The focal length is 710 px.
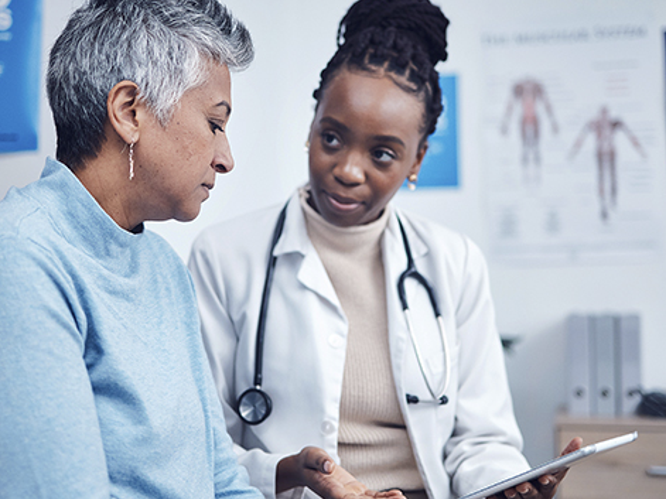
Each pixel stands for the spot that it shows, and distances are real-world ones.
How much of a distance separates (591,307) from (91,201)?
6.91 ft

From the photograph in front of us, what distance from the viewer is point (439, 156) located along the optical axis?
2.67 m

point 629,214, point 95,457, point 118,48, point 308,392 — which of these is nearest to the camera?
point 95,457

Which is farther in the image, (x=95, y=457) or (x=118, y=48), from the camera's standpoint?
(x=118, y=48)

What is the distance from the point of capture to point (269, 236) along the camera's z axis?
1385 mm

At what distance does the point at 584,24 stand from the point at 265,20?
1160 millimetres

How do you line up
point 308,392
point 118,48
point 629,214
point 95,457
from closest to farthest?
1. point 95,457
2. point 118,48
3. point 308,392
4. point 629,214

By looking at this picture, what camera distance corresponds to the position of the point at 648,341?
8.26ft

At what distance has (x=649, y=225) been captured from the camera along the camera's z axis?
2.53 metres

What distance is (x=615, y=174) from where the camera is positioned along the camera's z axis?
8.38 ft

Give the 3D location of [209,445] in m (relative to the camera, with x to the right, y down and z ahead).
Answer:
(-0.18, 0.29, 1.03)

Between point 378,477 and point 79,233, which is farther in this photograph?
point 378,477

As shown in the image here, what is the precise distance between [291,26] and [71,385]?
2289mm

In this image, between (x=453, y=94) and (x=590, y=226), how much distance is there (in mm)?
702

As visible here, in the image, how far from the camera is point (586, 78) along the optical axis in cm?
259

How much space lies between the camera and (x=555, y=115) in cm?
261

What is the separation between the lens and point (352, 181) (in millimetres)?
1279

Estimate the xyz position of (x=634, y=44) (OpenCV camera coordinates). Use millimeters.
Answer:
(1085, -738, 2554)

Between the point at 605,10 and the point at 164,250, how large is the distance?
6.98 feet

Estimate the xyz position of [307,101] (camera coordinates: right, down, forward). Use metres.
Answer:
(-0.10, -0.58, 2.77)

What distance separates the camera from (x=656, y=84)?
254 cm

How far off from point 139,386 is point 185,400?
107 mm
